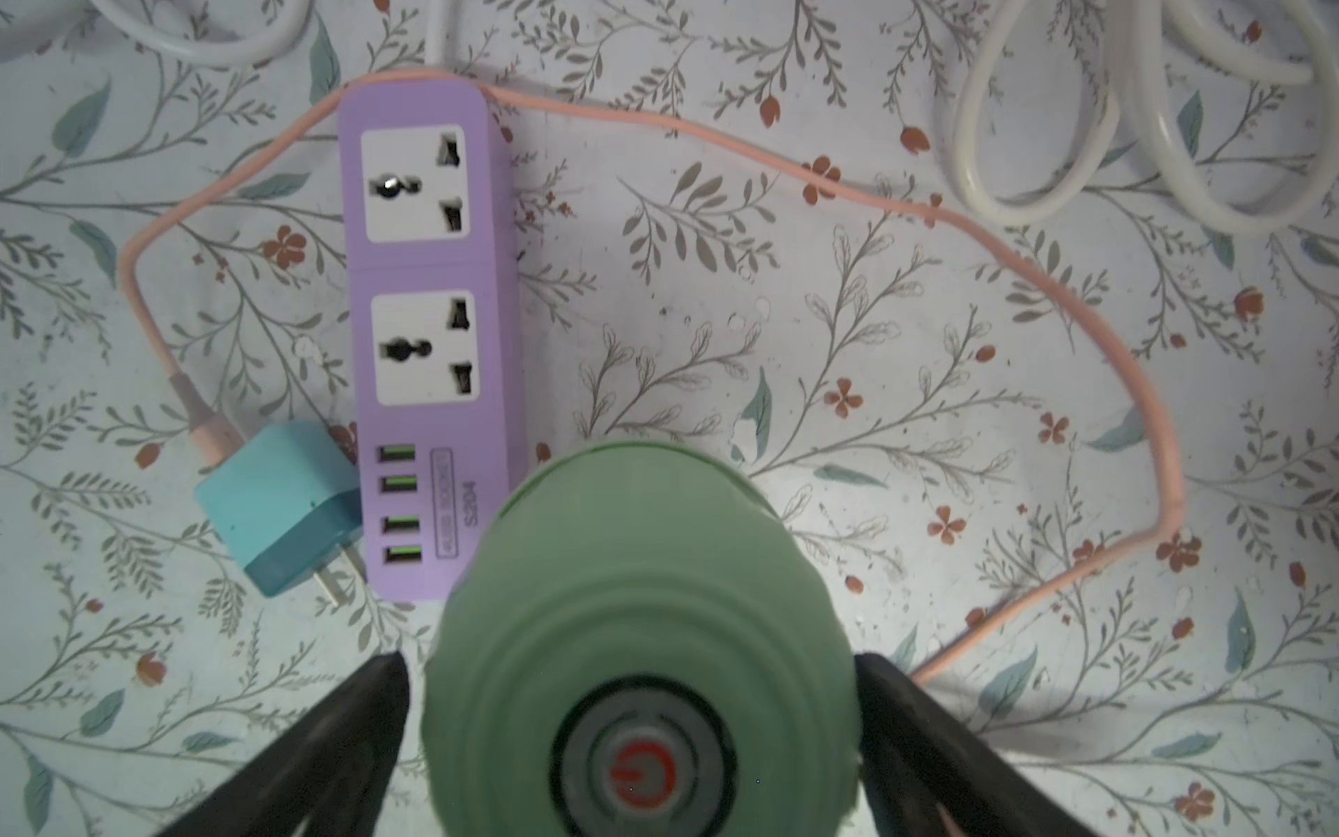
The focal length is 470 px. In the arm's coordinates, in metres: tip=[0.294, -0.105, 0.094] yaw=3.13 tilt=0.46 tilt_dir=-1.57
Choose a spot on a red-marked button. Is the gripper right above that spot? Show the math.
Red-marked button: at (643, 768)
Where the gripper would land: (637, 679)
Error right in the picture ≈ 0.001 m
Error up in the picture ≈ 0.003 m
Picture right, in the arm's axes = (cos(yaw), sin(yaw)) = (cos(3.13), sin(3.13)) = (-1.000, 0.012)
Picture up, in the arm's axes = (-sin(yaw), cos(yaw)) = (-0.012, -1.000)
Move = error right × picture right + error up × picture up = 0.001 × (-1.000, 0.012) + 0.003 × (-0.012, -1.000) = (-0.001, -0.003) m
New position = tip + move = (0.294, -0.105) + (-0.001, -0.003) = (0.293, -0.108) m
Distance to move = √((-0.001)² + (-0.003)²) = 0.003 m
Lined up (within 0.02 m)? 0.003 < 0.02, so yes
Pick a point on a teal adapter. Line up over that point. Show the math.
Teal adapter: at (280, 507)
Where the gripper would land: (637, 679)
Error right in the picture ≈ -0.120 m
Error up in the picture ≈ 0.022 m
Picture right, in the arm's axes = (cos(yaw), sin(yaw)) = (cos(3.13), sin(3.13)) = (-1.000, 0.012)
Picture up, in the arm's axes = (-sin(yaw), cos(yaw)) = (-0.012, -1.000)
Move = error right × picture right + error up × picture up = -0.120 × (-1.000, 0.012) + 0.022 × (-0.012, -1.000) = (0.120, -0.023) m
New position = tip + move = (0.294, -0.105) + (0.120, -0.023) = (0.414, -0.128) m
Distance to move = √(0.120² + (-0.023)²) = 0.122 m
Lined up before moving (within 0.02 m)? 0.122 ≥ 0.02, so no
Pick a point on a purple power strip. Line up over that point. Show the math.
Purple power strip: at (427, 291)
Where the gripper would land: (637, 679)
Error right in the picture ≈ -0.066 m
Error up in the picture ≈ 0.087 m
Picture right, in the arm's axes = (cos(yaw), sin(yaw)) = (cos(3.13), sin(3.13)) = (-1.000, 0.012)
Picture up, in the arm's axes = (-sin(yaw), cos(yaw)) = (-0.012, -1.000)
Move = error right × picture right + error up × picture up = -0.066 × (-1.000, 0.012) + 0.087 × (-0.012, -1.000) = (0.065, -0.088) m
New position = tip + move = (0.294, -0.105) + (0.065, -0.088) = (0.359, -0.193) m
Distance to move = √(0.065² + (-0.088)²) = 0.109 m
Lined up before moving (within 0.02 m)? 0.109 ≥ 0.02, so no
